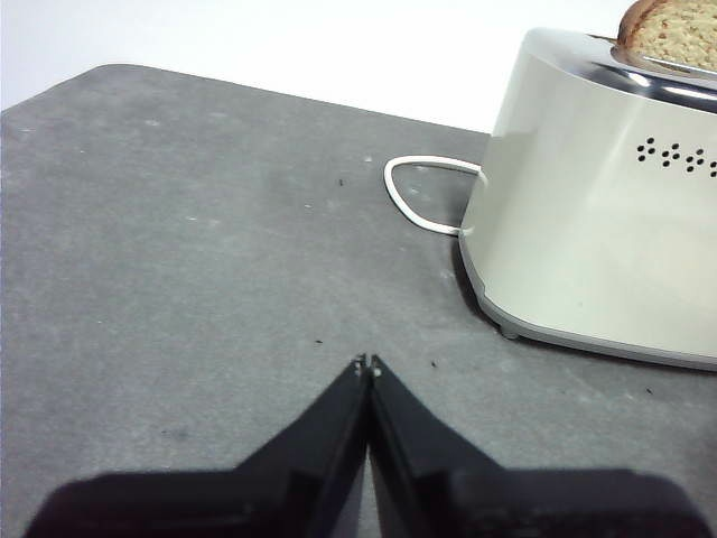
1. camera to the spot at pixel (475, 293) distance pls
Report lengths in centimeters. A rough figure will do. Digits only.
36
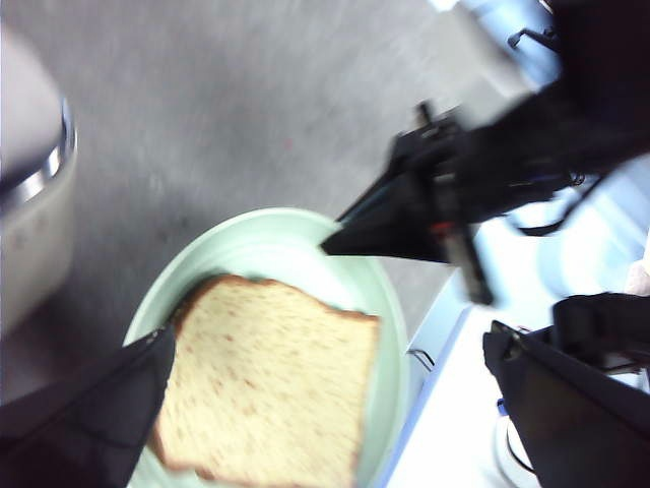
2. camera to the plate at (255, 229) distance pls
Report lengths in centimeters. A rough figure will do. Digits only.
28
